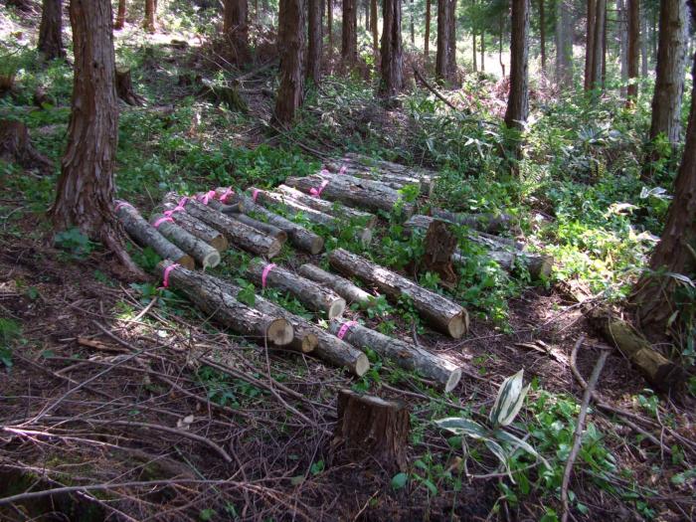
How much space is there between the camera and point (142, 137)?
374 inches

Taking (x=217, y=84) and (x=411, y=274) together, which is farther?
(x=217, y=84)

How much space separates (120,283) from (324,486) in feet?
9.97

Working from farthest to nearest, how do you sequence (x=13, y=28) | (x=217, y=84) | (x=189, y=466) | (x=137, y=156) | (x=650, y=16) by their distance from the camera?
(x=650, y=16)
(x=13, y=28)
(x=217, y=84)
(x=137, y=156)
(x=189, y=466)

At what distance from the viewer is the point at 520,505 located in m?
3.32

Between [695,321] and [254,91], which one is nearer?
[695,321]

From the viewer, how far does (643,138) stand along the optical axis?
9516 mm

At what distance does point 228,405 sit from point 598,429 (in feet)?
9.06

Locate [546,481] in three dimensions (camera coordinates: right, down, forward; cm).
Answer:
(122, 136, 346)

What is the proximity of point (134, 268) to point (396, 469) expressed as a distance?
343cm

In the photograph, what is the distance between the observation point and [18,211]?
239 inches

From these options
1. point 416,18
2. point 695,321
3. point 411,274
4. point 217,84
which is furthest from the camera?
point 416,18

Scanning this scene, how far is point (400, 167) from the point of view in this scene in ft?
30.9

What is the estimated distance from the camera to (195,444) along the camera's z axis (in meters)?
3.45

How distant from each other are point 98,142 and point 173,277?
61.6 inches

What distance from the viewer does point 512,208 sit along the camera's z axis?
756 cm

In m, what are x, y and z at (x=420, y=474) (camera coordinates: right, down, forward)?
(0.44, 1.31, 3.43)

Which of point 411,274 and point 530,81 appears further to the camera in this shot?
point 530,81

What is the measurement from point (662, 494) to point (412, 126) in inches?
337

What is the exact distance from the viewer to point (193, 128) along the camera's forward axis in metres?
10.3

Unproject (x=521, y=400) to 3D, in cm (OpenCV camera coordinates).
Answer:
(118, 94, 380)

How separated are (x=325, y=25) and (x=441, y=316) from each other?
98.7 ft

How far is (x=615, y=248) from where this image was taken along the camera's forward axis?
21.6 feet
